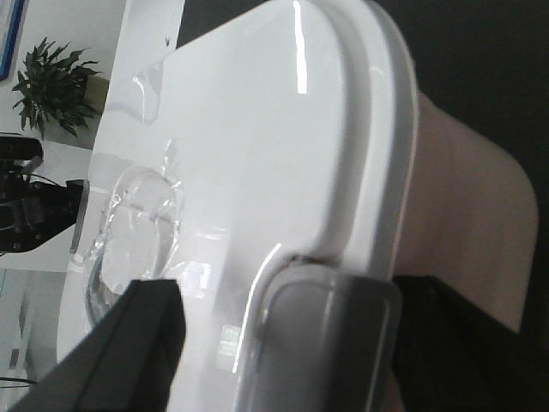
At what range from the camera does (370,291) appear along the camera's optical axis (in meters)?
0.085

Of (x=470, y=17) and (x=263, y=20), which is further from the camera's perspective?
(x=470, y=17)

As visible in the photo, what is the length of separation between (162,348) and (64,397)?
2.1 centimetres

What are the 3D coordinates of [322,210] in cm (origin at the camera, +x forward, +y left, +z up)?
(9.5, -1.1, -0.4)

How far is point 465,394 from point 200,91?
0.127 m

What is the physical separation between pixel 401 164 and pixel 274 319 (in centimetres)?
4.4

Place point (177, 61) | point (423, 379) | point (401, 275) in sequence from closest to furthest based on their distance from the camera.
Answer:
point (423, 379) < point (401, 275) < point (177, 61)

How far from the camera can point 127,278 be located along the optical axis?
0.169m

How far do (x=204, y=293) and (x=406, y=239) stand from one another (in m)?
0.061

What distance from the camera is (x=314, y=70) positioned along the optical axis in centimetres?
10.5

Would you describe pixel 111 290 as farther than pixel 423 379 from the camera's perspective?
Yes

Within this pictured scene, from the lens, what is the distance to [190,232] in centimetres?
14.4

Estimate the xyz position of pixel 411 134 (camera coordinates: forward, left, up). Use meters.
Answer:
(0.093, -0.030, 0.012)

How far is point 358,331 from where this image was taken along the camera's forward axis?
3.31 inches

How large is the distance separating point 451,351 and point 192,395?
3.16 inches

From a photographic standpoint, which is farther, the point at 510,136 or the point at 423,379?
the point at 510,136

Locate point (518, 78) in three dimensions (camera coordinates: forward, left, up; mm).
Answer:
(222, -127, 58)

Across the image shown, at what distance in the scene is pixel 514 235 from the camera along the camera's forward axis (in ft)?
0.558

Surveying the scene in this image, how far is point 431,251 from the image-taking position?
130 mm

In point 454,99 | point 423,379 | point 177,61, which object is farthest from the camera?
point 454,99

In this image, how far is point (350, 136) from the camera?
9.5 centimetres

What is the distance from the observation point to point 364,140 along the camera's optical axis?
95mm
